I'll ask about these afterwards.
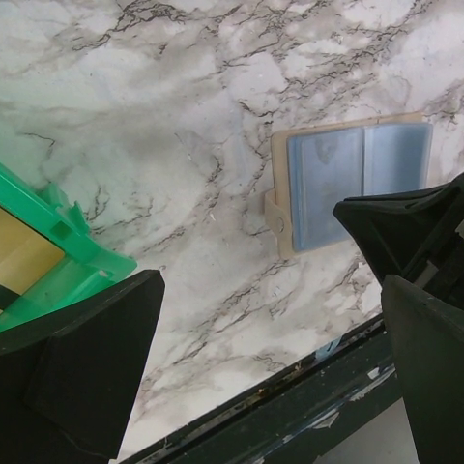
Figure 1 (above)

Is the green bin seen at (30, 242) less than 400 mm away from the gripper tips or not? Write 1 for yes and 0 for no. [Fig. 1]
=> 1
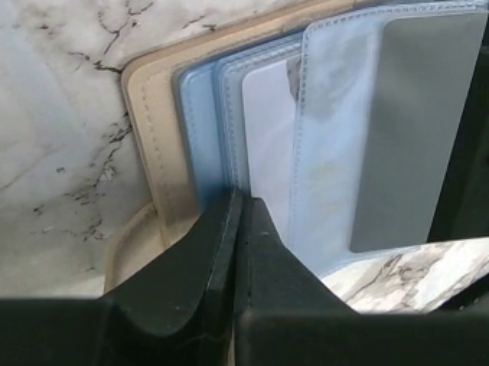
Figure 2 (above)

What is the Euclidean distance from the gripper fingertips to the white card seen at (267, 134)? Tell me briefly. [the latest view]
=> Distance is 23 mm.
